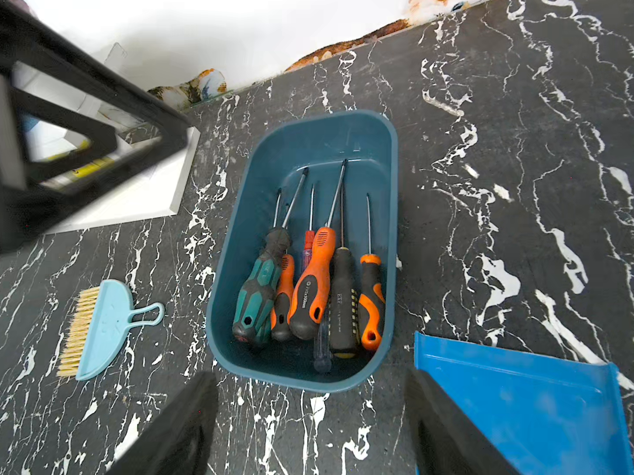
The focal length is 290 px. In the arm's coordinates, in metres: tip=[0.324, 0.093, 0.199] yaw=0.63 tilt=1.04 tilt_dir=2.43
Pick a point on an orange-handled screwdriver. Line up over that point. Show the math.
Orange-handled screwdriver: pixel (311, 294)
Going straight down, the gripper lands at: (393, 399)
Offset right in the image: about -0.056 m
Offset up in the image: about 0.074 m
Image right, in the arm's axes = (cos(yaw), sin(yaw)) = (cos(0.63), sin(0.63)) = (0.808, 0.589)
Image up, in the arm's axes = (-sin(yaw), cos(yaw)) = (-0.589, 0.808)
Move = offset right * image right + offset up * image up = -0.056 * (0.808, 0.589) + 0.074 * (-0.589, 0.808) = (-0.089, 0.027) m
New position = tip + move = (0.324, 0.093) + (-0.089, 0.027) = (0.235, 0.120) m
Length of the move = sqrt((-0.089)^2 + 0.027^2) = 0.093 m
Lined up before moving (within 0.02 m)? 0.093 >= 0.02, so no
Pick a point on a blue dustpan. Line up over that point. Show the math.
Blue dustpan: pixel (543, 404)
Going straight down, the gripper lands at: (393, 399)
Offset right in the image: about 0.104 m
Offset up in the image: about -0.003 m
Image right, in the arm's axes = (cos(yaw), sin(yaw)) = (cos(0.63), sin(0.63)) = (0.808, 0.589)
Image up, in the arm's axes = (-sin(yaw), cos(yaw)) = (-0.589, 0.808)
Move = offset right * image right + offset up * image up = 0.104 * (0.808, 0.589) + (-0.003) * (-0.589, 0.808) = (0.086, 0.059) m
New position = tip + move = (0.324, 0.093) + (0.086, 0.059) = (0.410, 0.152) m
Length of the move = sqrt(0.086^2 + 0.059^2) = 0.104 m
Lined up before moving (within 0.02 m)? 0.104 >= 0.02, so no
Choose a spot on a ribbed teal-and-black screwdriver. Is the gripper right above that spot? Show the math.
Ribbed teal-and-black screwdriver: pixel (255, 299)
Going straight down, the gripper lands at: (393, 399)
Offset right in the image: about -0.111 m
Offset up in the image: about 0.075 m
Image right, in the arm's axes = (cos(yaw), sin(yaw)) = (cos(0.63), sin(0.63)) = (0.808, 0.589)
Image up, in the arm's axes = (-sin(yaw), cos(yaw)) = (-0.589, 0.808)
Move = offset right * image right + offset up * image up = -0.111 * (0.808, 0.589) + 0.075 * (-0.589, 0.808) = (-0.134, -0.005) m
New position = tip + move = (0.324, 0.093) + (-0.134, -0.005) = (0.190, 0.088) m
Length of the move = sqrt((-0.134)^2 + (-0.005)^2) = 0.134 m
Lined up (within 0.02 m)? 0.134 >= 0.02, so no
